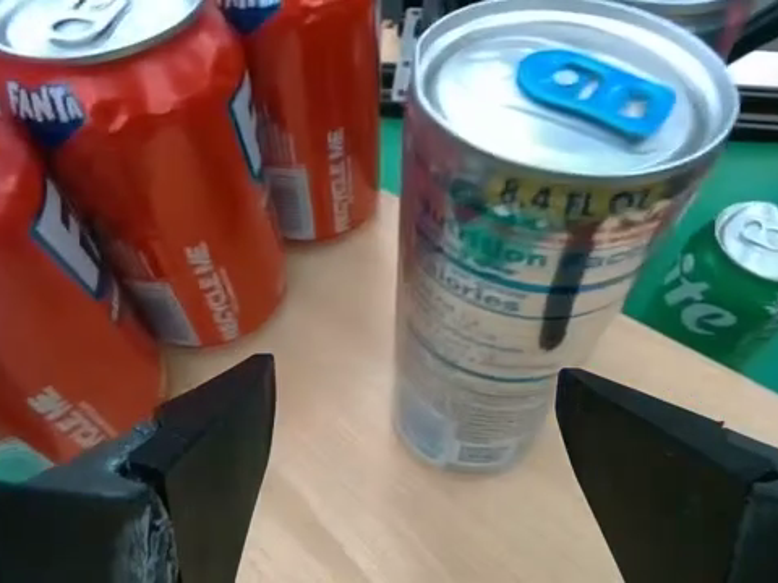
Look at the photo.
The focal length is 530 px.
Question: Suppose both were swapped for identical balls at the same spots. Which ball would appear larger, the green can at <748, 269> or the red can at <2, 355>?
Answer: The red can

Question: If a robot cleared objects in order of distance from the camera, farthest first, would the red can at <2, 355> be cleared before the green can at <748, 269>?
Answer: No

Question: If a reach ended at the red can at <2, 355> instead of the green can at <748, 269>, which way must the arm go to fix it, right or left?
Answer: Right

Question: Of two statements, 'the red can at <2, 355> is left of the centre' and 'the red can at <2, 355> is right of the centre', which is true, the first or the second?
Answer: The first

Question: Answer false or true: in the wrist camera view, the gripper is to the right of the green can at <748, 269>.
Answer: False

